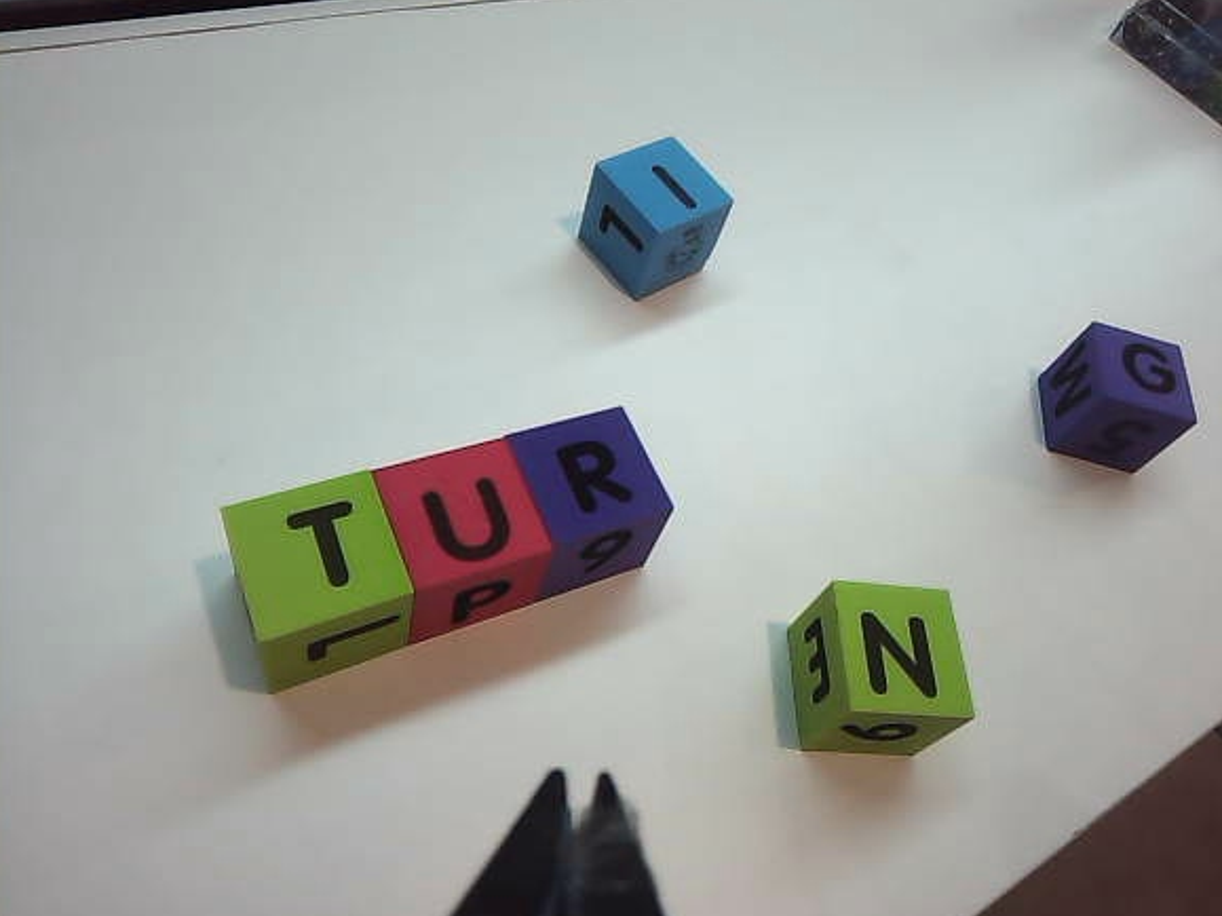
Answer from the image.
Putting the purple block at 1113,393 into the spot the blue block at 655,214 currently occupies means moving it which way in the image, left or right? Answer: left
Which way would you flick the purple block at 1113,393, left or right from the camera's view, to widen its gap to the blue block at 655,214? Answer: right
